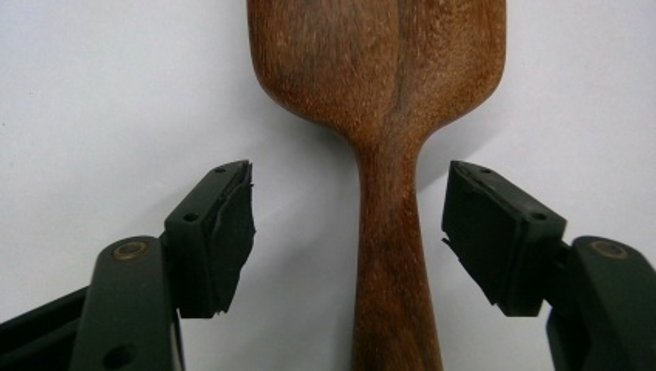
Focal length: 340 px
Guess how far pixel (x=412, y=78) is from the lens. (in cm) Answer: 9.8 centimetres
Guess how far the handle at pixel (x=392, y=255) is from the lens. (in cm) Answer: 9.8 centimetres
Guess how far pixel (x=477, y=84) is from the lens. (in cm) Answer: 10.2 centimetres
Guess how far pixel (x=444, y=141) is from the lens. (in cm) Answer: 13.4 centimetres
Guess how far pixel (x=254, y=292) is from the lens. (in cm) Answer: 12.1 centimetres
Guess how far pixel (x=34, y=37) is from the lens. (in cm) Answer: 13.2 centimetres
